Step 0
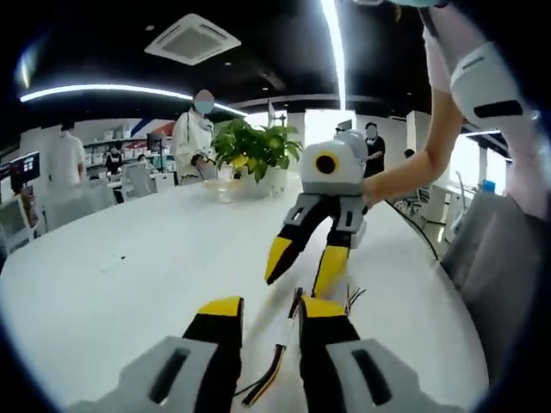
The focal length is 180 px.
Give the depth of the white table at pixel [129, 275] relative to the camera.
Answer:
8.3 inches
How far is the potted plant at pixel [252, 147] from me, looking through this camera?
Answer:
24.7 inches
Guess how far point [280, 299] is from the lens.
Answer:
8.0 inches
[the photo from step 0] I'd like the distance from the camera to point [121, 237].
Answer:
13.2 inches
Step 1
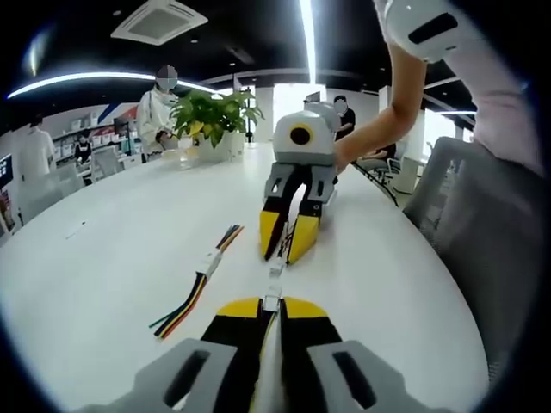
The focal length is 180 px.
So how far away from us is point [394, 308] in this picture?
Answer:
4.2 inches
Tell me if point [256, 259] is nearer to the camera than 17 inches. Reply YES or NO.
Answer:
YES
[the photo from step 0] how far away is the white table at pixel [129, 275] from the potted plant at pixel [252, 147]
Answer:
22.1 inches
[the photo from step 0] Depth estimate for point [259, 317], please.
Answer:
6.9 inches
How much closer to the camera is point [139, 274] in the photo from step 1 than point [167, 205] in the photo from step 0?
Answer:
19.9 inches
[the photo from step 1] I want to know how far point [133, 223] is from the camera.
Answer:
8.8 inches
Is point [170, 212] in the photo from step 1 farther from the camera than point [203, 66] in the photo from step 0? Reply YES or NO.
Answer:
NO
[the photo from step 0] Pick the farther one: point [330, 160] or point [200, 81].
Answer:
Point [200, 81]
